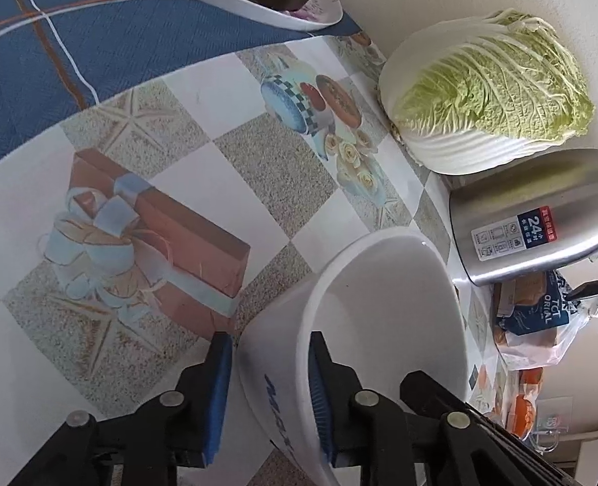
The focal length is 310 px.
The 3D distance between the point at (212,110) and the point at (308,55) comes to 5.1 in.
The range from the camera to the point at (434,187) is 12.3 in.
Straight-line distance, the point at (434,187) to the point at (50,406): 14.1 in.
The distance from the camera to the point at (4,345) comes out to 2.7 in.
